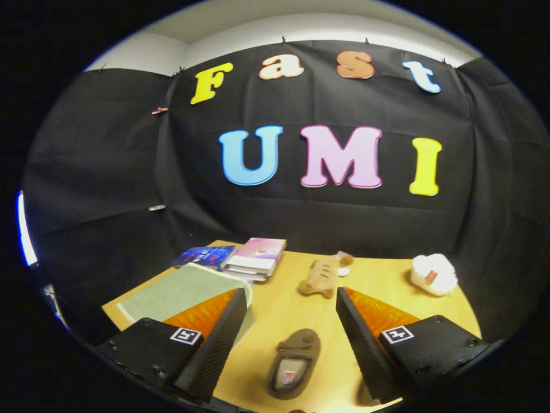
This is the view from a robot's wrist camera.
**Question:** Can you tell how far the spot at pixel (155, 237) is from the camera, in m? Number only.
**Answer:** 1.03

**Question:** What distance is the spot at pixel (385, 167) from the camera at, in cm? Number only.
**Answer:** 71

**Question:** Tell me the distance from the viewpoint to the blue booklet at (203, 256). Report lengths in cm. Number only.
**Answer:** 74

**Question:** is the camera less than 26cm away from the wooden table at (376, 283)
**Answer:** no

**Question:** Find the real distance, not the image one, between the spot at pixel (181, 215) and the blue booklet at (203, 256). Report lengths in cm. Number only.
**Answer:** 50

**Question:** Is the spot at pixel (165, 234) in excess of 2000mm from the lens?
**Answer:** no

